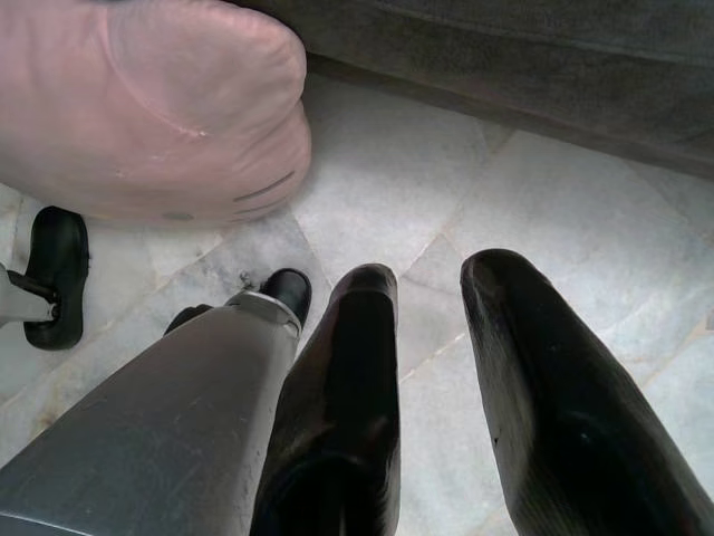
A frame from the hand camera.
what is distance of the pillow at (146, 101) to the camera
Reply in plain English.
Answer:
Close to 0.335 meters.
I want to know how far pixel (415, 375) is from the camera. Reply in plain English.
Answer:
Around 0.666 meters.
